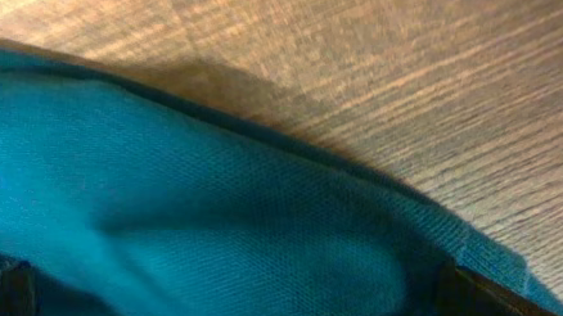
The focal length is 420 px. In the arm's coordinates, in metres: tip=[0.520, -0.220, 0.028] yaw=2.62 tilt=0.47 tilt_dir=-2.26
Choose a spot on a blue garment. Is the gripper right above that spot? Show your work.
Blue garment: pixel (221, 247)
Going straight down, the gripper lands at: (240, 265)
Offset right in the picture ~ -0.005 m
Offset up in the picture ~ 0.004 m
Picture right, in the arm's axes = (cos(yaw), sin(yaw)) = (cos(2.62), sin(2.62)) = (-0.867, 0.498)
Picture up, in the arm's axes = (-sin(yaw), cos(yaw)) = (-0.498, -0.867)
Move = offset right * picture right + offset up * picture up = -0.005 * (-0.867, 0.498) + 0.004 * (-0.498, -0.867) = (0.002, -0.006) m
Target = tip + move = (0.520, -0.220) + (0.002, -0.006) = (0.522, -0.226) m
Distance to move = sqrt(0.002**2 + (-0.006)**2) = 0.006 m
Lined up (within 0.02 m)? 0.006 < 0.02, so yes
